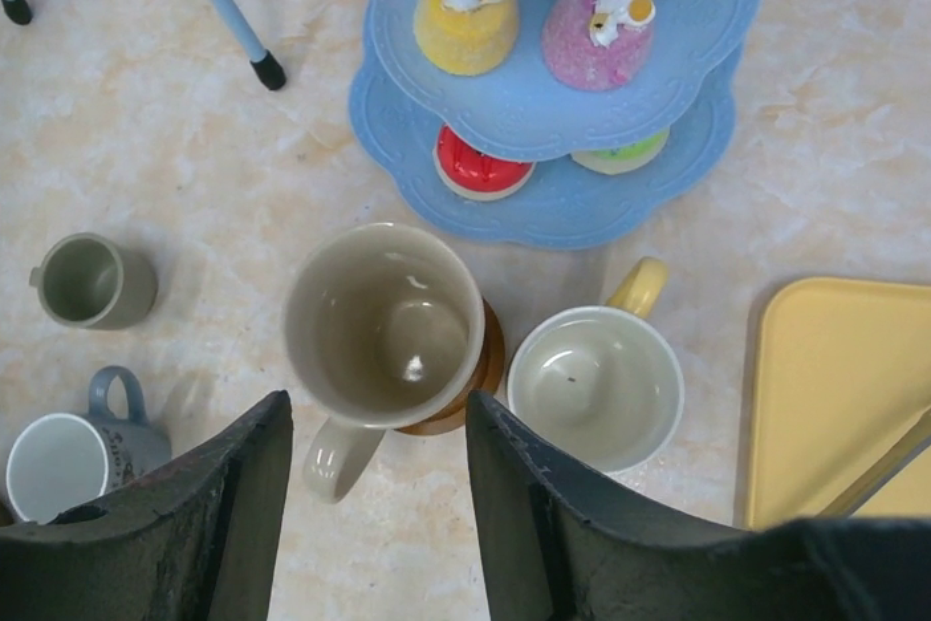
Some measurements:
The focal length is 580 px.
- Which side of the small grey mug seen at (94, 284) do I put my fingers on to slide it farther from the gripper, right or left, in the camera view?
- right
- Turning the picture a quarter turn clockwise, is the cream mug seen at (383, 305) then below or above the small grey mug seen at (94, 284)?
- below
